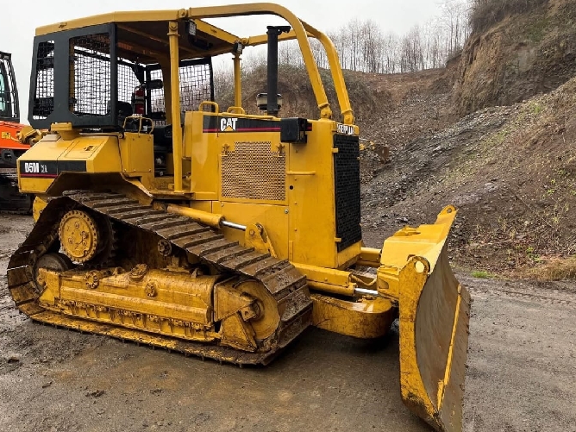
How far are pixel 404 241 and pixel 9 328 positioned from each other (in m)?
4.10

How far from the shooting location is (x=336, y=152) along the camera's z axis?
168 inches

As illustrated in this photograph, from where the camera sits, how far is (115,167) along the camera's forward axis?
4.67m

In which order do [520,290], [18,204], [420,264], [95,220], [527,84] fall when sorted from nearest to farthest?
[420,264] < [95,220] < [520,290] < [18,204] < [527,84]

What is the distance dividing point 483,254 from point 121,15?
658cm

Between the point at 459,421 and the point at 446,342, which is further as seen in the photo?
the point at 446,342

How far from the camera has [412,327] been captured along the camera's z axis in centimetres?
300

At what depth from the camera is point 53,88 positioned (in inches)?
193

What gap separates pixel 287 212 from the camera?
445cm

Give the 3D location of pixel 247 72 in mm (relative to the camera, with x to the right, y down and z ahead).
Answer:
(-2214, -7957, 26290)

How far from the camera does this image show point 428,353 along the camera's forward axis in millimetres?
3273

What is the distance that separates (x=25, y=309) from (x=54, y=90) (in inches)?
91.8

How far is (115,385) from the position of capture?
3760 millimetres

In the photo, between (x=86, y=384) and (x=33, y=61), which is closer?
(x=86, y=384)

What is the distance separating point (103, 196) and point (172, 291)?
46.4 inches

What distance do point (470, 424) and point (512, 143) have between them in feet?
33.8

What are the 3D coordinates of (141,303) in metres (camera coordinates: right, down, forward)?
(-1.38, 0.83, 4.50)

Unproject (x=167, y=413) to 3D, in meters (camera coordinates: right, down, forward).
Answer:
(-0.84, 1.38, 3.35)

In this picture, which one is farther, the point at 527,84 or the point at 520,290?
the point at 527,84

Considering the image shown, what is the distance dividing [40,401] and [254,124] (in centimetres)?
287

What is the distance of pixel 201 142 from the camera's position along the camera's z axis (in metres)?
4.75

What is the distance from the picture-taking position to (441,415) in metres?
2.97

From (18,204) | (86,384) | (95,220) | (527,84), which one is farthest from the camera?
(527,84)
